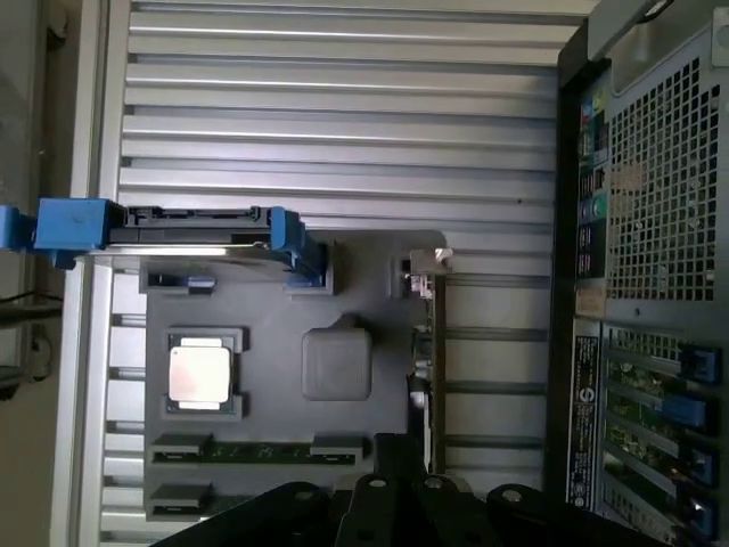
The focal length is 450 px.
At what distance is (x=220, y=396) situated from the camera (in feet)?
0.998

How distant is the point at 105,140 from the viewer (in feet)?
1.107

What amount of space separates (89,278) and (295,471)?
8.26 inches

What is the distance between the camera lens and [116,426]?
1.091 feet

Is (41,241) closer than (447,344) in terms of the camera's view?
Yes

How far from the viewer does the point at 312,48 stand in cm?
33.7

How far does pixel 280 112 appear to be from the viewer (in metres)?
0.336

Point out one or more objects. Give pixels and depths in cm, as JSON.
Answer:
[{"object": "computer case", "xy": [649, 228], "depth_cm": 23.0}, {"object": "square CPU chip", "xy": [203, 374], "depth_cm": 30.5}, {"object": "hard drive", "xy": [172, 235], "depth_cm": 17.5}, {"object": "grey holder tray", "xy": [273, 424], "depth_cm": 31.9}, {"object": "gpu", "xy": [434, 365], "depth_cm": 24.8}]

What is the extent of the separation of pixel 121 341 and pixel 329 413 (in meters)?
0.163

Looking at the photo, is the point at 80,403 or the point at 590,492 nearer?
the point at 590,492

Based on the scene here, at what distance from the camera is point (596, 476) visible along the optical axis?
0.299 metres

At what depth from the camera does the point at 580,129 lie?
30.9 centimetres

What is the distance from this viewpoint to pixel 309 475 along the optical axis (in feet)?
1.013

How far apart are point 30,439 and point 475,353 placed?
1.328 metres

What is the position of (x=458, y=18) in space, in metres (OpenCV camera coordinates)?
(0.072, -0.196, 0.334)

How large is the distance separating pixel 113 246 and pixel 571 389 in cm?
28.8

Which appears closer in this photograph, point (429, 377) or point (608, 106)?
point (429, 377)

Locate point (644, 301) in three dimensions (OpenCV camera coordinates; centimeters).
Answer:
(14.7, 1.2, 23.3)
